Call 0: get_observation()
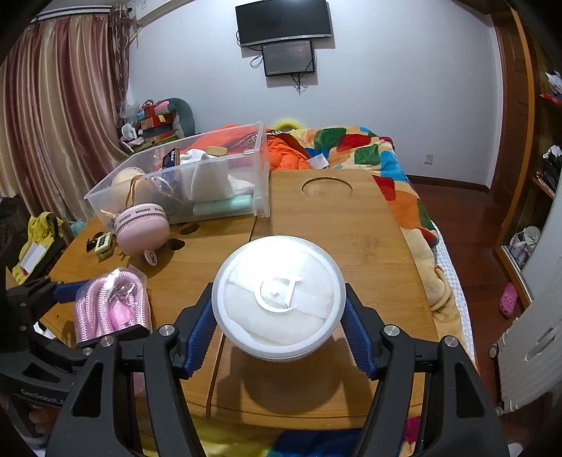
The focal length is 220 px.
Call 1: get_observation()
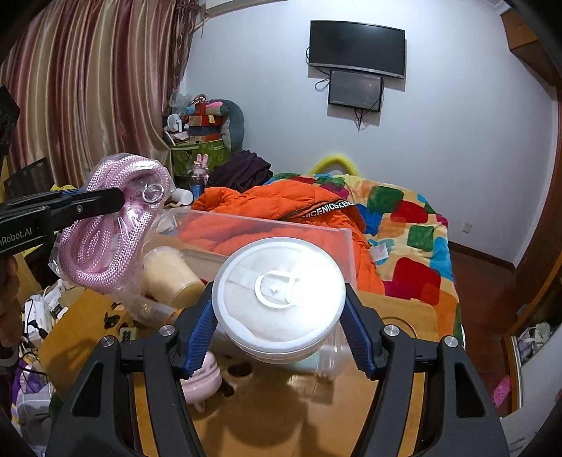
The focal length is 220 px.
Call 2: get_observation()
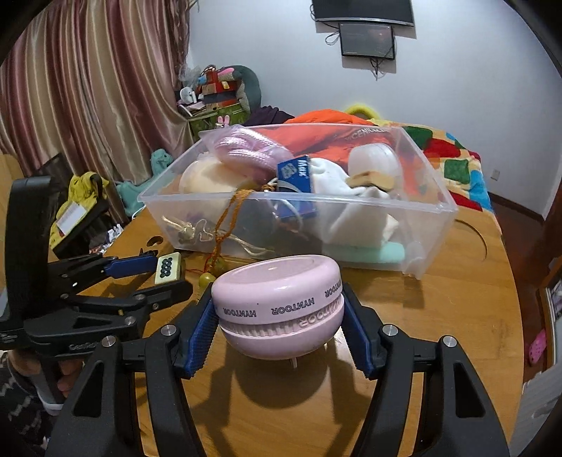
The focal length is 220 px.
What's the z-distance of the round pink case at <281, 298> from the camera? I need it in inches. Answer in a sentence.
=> From the lens, the round pink case at <281, 298> is about 2.9 inches away.
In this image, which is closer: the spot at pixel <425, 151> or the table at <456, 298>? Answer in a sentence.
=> Of the spot at pixel <425, 151> and the table at <456, 298>, nearest the camera position is the table at <456, 298>.
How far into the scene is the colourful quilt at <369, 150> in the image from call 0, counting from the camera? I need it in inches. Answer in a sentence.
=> The distance from the camera to the colourful quilt at <369, 150> in the image from call 0 is 26.9 inches.
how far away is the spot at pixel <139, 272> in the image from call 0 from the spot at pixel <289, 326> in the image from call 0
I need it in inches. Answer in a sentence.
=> The distance of the spot at pixel <289, 326> in the image from call 0 from the spot at pixel <139, 272> in the image from call 0 is about 6.6 inches.
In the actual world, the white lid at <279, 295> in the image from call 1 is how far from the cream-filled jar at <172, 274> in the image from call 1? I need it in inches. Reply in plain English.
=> Straight-line distance, the white lid at <279, 295> in the image from call 1 to the cream-filled jar at <172, 274> in the image from call 1: 6.3 inches.
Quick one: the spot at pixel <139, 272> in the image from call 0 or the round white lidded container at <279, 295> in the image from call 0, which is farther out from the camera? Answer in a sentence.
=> Of the round white lidded container at <279, 295> in the image from call 0 and the spot at pixel <139, 272> in the image from call 0, the more remote from the camera is the spot at pixel <139, 272> in the image from call 0.
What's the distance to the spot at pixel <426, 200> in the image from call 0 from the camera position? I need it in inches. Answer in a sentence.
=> Along the camera's viewing axis, the spot at pixel <426, 200> in the image from call 0 is 58.9 inches out.
